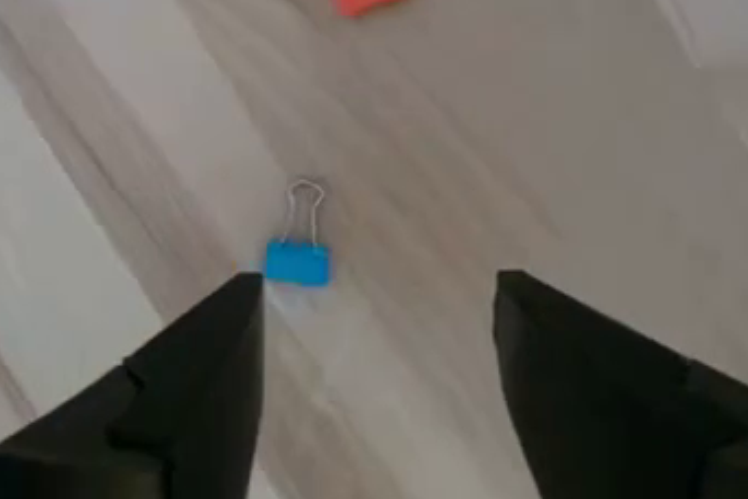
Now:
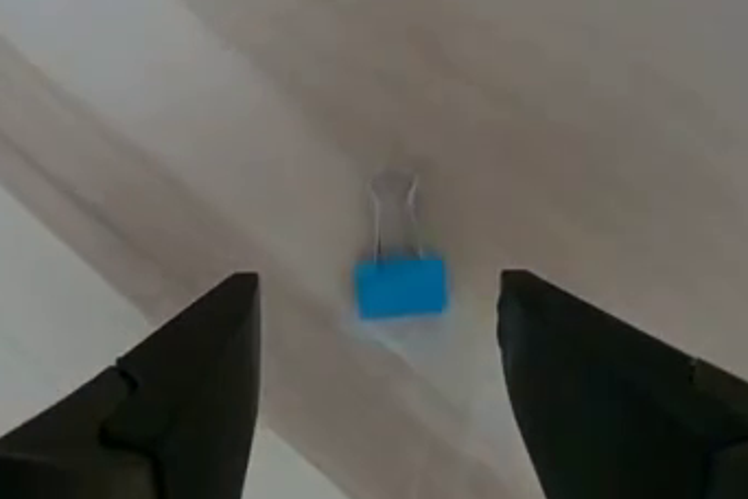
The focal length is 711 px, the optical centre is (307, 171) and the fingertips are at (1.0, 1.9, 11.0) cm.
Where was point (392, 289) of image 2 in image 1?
[289, 263]
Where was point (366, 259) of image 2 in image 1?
[276, 239]
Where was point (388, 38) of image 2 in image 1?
[329, 91]
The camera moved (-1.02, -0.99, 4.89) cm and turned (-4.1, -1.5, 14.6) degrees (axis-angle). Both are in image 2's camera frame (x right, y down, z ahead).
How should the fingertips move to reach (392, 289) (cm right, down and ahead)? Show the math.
Same point in image 1: (289, 263)
Lens distortion: small
Without the rotation = (289, 263) rotated by (4.1, 1.5, -14.6) degrees = (325, 211)
Disparity in y = 211 - 289 = -78 px
Pixels from centre = 211 - 171 = 40 px
Depth = (focal length * move down - pixels from centre * move ahead) / disparity = (711 * (-0.99) - 40 * 4.89) / (-78) = (-703.89 - 195.6) / (-78) = -899.49 / (-78) = 11.5 cm
Right of the camera = (x - centre x) * depth / focal length = (392 - 307) * 11.5 / 711 = 1.4 cm
Down from the camera = (y - centre y) * depth / focal length = (289 - 171) * 11.5 / 711 = 1.9 cm
From the fingertips = (right, down, depth) - fingertips = (1.4, 1.9, 11.5) - (1.0, 1.9, 11.0) = (0.4, 0.0, 0.5) cm
If I closed now, would that point be between the fingertips? maybe
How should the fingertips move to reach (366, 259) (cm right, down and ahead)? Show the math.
Same point in image 1: (276, 239)
Lens distortion: small
Without the rotation = (276, 239) rotated by (4.1, 1.5, -14.6) degrees = (306, 192)
Disparity in y = 192 - 259 = -67 px
Pixels from centre = 192 - 171 = 21 px
Depth = (focal length * move down - pixels from centre * move ahead) / disparity = (711 * (-0.99) - 21 * 4.89) / (-67) = (-703.89 - 102.69) / (-67) = -806.58 / (-67) = 12.0 cm
Right of the camera = (x - centre x) * depth / focal length = (366 - 307) * 12.0 / 711 = 1.0 cm
Down from the camera = (y - centre y) * depth / focal length = (259 - 171) * 12.0 / 711 = 1.5 cm
From the fingertips = (right, down, depth) - fingertips = (1.0, 1.5, 12.0) - (1.0, 1.9, 11.0) = (0.0, -0.4, 1.0) cm
If I closed now, would that point be between the fingertips? maybe
